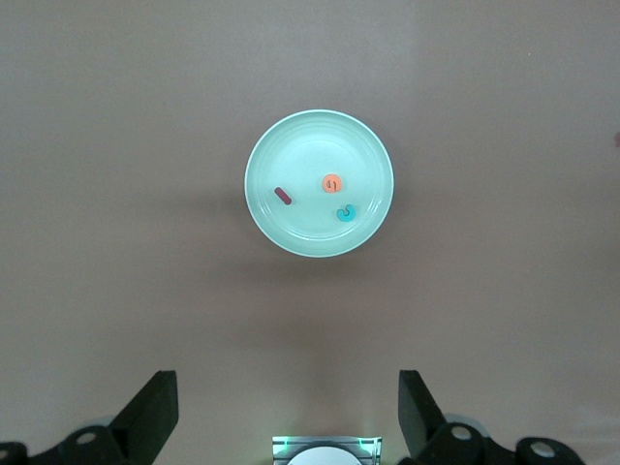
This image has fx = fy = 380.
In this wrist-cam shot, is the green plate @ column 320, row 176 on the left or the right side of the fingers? right
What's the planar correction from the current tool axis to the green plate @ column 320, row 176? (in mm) 19 mm right, 113 mm up
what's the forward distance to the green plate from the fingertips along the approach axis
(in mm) 363 mm
